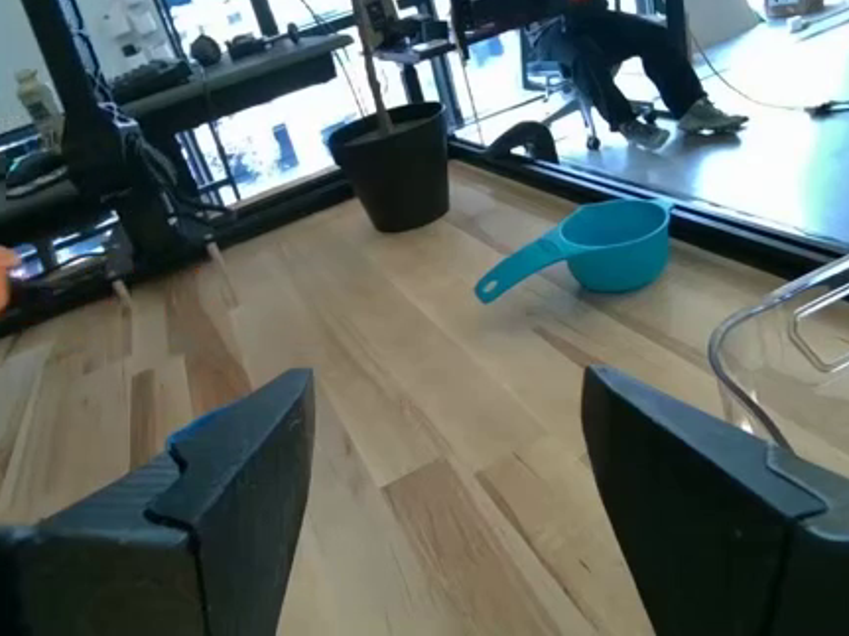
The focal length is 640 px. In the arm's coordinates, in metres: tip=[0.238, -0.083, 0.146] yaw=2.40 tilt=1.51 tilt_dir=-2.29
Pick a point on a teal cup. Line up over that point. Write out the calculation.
Teal cup: at (617, 223)
Spot straight below the gripper: below the image
Offset right in the image ≈ 0.117 m
Offset up in the image ≈ 0.333 m
Image right, in the arm's axes = (cos(yaw), sin(yaw)) = (cos(2.40), sin(2.40)) = (-0.737, 0.675)
Image up, in the arm's axes = (-sin(yaw), cos(yaw)) = (-0.675, -0.737)
Move = offset right × image right + offset up × image up = 0.117 × (-0.737, 0.675) + 0.333 × (-0.675, -0.737) = (-0.311, -0.166) m
New position = tip + move = (0.238, -0.083) + (-0.311, -0.166) = (-0.073, -0.249) m
Length of the move = √((-0.311)² + (-0.166)²) = 0.353 m
Lined up before moving (within 0.02 m)? 0.353 ≥ 0.02, so no
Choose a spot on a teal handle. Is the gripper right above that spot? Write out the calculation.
Teal handle: at (548, 251)
Spot straight below the gripper: below the image
Offset right in the image ≈ 0.061 m
Offset up in the image ≈ 0.299 m
Image right, in the arm's axes = (cos(yaw), sin(yaw)) = (cos(2.40), sin(2.40)) = (-0.737, 0.675)
Image up, in the arm's axes = (-sin(yaw), cos(yaw)) = (-0.675, -0.737)
Move = offset right × image right + offset up × image up = 0.061 × (-0.737, 0.675) + 0.299 × (-0.675, -0.737) = (-0.247, -0.179) m
New position = tip + move = (0.238, -0.083) + (-0.247, -0.179) = (-0.009, -0.262) m
Length of the move = √((-0.247)² + (-0.179)²) = 0.305 m
Lined up (within 0.02 m)? 0.305 ≥ 0.02, so no
